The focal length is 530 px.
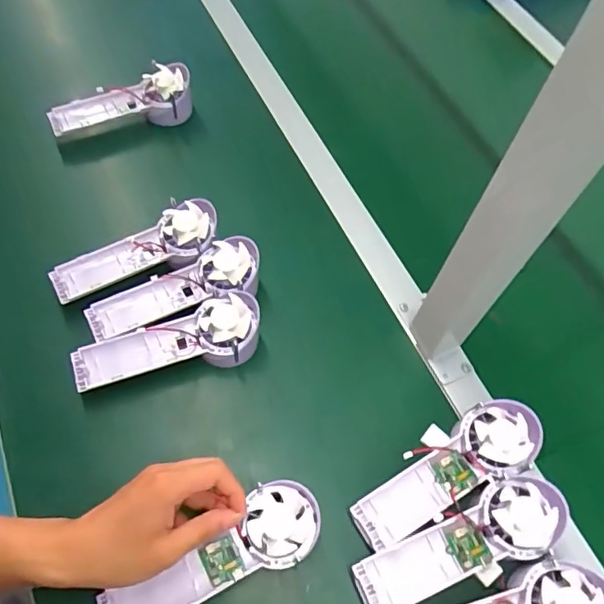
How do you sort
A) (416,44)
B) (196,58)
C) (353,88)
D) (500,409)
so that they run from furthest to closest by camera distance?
1. (353,88)
2. (416,44)
3. (196,58)
4. (500,409)

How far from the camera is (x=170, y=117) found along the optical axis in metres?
0.656

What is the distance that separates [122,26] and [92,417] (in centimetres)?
67.0

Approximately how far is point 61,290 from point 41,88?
0.292m

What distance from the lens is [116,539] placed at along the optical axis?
1.153 ft

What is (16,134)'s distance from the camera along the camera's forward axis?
0.625 metres

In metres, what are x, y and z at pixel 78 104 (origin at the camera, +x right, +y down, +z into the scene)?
(-0.265, -0.233, 0.625)

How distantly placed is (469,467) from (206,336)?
10.33 inches

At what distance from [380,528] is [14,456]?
33.8cm

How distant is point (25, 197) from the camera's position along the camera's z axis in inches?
24.99

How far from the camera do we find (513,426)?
1.497ft

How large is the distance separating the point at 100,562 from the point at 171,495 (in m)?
0.062

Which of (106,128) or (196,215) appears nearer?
(196,215)

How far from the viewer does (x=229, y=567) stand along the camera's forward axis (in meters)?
0.395

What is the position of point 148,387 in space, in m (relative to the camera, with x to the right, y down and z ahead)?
(-0.152, 0.085, 0.511)

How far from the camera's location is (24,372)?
568mm

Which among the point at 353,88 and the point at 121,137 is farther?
the point at 353,88

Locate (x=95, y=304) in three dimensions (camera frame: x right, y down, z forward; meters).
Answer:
(-0.196, 0.003, 0.495)

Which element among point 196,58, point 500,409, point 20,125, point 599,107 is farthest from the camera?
point 196,58

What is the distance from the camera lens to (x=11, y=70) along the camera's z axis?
0.631 metres

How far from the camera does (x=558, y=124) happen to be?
12.67 inches

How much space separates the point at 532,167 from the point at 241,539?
13.66 inches

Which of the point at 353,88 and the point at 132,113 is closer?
the point at 132,113
